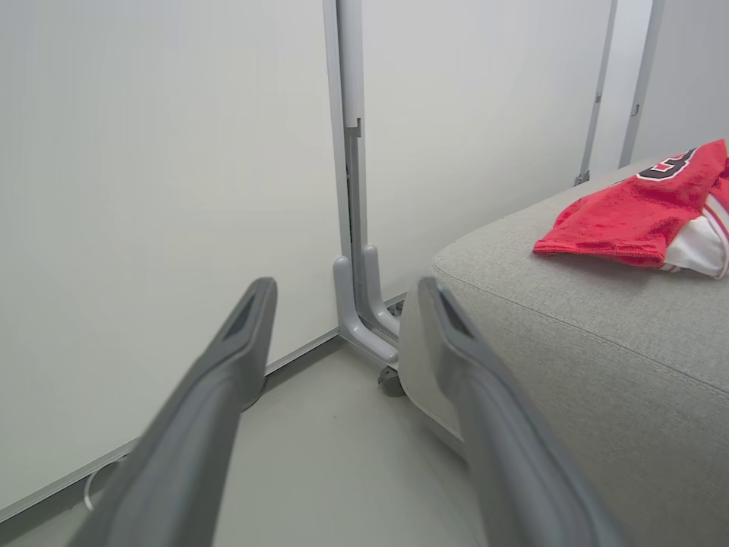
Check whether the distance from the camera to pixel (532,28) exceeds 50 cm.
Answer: Yep
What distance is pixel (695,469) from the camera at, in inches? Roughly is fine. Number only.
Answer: 11
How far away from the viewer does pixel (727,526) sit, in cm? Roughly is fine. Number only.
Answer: 28
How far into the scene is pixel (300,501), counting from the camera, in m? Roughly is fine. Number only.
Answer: 0.57
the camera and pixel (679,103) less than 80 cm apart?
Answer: Nope
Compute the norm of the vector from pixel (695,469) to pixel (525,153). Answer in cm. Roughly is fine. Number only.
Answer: 99
